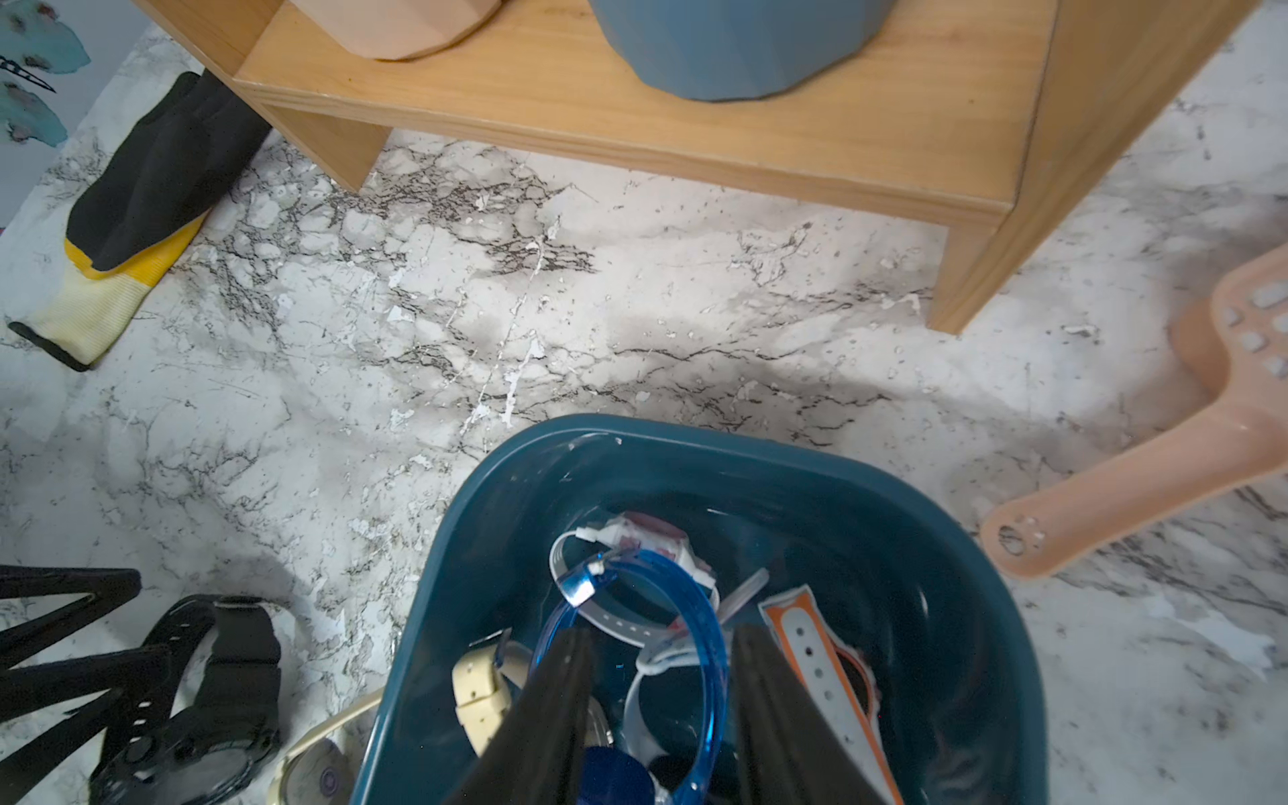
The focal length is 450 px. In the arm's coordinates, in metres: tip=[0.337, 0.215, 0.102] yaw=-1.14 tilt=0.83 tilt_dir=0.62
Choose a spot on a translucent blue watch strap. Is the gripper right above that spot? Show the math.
Translucent blue watch strap: pixel (686, 592)
Spot straight below the gripper: (683, 629)
Offset right in the image ≈ 0.001 m
Offset up in the image ≈ 0.010 m
Image right, in the arm's axes = (cos(yaw), sin(yaw)) = (cos(-1.14), sin(-1.14)) = (0.418, -0.909)
Image up, in the arm's axes = (-sin(yaw), cos(yaw)) = (0.909, 0.418)
Move = offset right × image right + offset up × image up = 0.001 × (0.418, -0.909) + 0.010 × (0.909, 0.418) = (0.010, 0.003) m
Target = tip + move = (0.337, 0.215) + (0.010, 0.003) = (0.347, 0.218) m
Length of the move = √(0.010² + 0.003²) = 0.010 m
Lined up (within 0.02 m)? 0.010 < 0.02, so yes
